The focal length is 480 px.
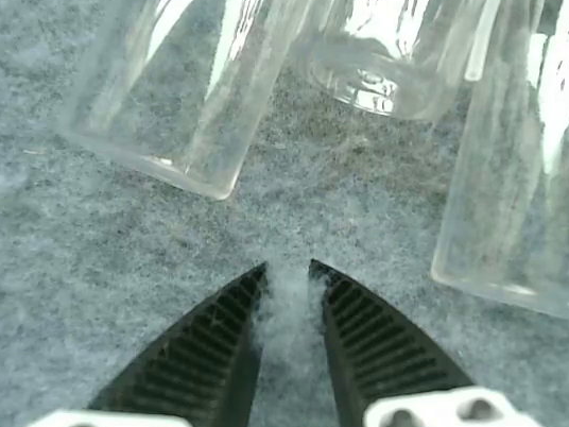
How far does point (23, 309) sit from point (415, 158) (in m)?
0.116

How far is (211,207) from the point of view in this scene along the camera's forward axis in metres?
0.135

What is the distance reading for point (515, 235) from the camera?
0.432ft

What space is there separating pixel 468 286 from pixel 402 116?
0.167 feet

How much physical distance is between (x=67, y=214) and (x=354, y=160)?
82 millimetres

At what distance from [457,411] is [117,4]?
13.4 cm

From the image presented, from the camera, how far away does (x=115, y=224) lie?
0.136 metres

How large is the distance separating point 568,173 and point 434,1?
2.43 inches

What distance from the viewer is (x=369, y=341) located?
0.099 meters

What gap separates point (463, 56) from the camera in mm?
134

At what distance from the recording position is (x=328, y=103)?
13.5 centimetres

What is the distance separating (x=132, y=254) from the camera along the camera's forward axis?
0.444 ft

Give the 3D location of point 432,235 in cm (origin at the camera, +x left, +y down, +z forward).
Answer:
(-4.1, 0.6, 13.3)

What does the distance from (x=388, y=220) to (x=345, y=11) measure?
6.1 cm

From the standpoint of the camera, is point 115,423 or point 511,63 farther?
point 511,63

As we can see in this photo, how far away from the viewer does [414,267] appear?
0.132 meters

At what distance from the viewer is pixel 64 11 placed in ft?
0.456

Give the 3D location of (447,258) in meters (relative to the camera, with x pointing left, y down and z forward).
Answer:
(-0.045, 0.013, 0.132)

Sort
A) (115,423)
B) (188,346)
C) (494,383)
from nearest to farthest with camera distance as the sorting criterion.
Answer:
(115,423), (188,346), (494,383)

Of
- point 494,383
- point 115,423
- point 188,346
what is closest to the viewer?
point 115,423

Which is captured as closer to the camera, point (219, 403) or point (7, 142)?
point (219, 403)

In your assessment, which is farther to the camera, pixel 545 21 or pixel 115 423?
pixel 545 21

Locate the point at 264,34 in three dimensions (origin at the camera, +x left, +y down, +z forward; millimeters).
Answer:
(6, -51, 137)
